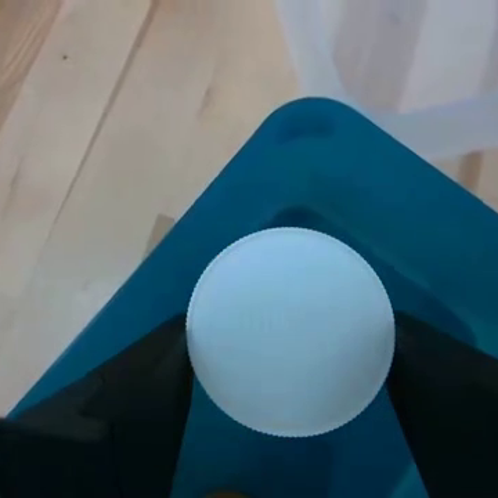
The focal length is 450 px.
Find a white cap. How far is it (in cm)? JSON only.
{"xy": [289, 313], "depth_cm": 9.5}
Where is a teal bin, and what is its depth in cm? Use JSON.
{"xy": [320, 174], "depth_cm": 17.8}
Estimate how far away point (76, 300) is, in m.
0.195
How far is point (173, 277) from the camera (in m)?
0.138
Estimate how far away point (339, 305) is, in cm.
9.5
